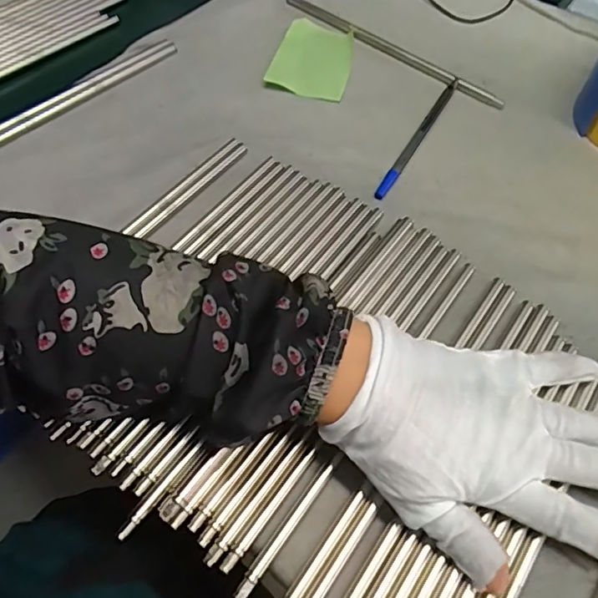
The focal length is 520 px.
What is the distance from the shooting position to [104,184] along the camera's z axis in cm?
38.7

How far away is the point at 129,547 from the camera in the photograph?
37.2cm

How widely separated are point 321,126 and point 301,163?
0.04 m

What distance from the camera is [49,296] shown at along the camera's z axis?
0.670 ft

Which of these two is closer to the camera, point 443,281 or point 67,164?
point 443,281

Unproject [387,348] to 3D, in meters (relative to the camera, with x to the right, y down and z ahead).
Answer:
(0.040, 0.022, 0.237)

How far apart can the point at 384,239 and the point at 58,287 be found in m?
0.21

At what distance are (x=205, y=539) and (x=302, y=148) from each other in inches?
10.81

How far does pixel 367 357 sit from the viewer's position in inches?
9.22

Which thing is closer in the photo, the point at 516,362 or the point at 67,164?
the point at 516,362

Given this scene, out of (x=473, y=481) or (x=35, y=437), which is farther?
(x=35, y=437)

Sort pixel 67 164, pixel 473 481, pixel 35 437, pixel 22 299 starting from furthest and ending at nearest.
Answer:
pixel 35 437 → pixel 67 164 → pixel 473 481 → pixel 22 299

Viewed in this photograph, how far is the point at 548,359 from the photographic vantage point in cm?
28.4

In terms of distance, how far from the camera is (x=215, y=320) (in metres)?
0.22

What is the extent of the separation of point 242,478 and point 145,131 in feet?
0.92

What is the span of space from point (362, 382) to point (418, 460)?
0.04 metres

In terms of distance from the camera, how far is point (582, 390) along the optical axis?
0.29 metres

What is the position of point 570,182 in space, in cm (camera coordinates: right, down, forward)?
(20.2, -8.7, 39.0)

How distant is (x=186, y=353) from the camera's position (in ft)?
0.71

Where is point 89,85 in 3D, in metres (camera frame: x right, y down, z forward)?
(-0.174, -0.178, 0.436)

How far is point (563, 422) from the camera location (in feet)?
0.87

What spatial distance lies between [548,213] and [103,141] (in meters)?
0.33

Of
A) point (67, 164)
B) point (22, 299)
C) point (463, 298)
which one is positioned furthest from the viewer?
point (67, 164)
